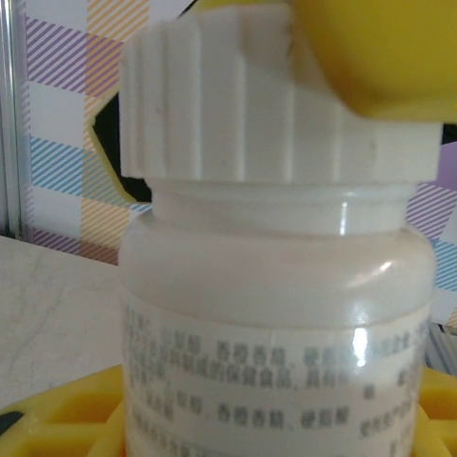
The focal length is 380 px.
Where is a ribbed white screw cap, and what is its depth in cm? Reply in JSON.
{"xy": [229, 102], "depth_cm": 4.5}
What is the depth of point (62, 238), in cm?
69.1
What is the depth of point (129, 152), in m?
0.055
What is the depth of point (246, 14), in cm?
4.3
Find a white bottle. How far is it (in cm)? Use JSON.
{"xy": [278, 273], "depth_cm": 4.6}
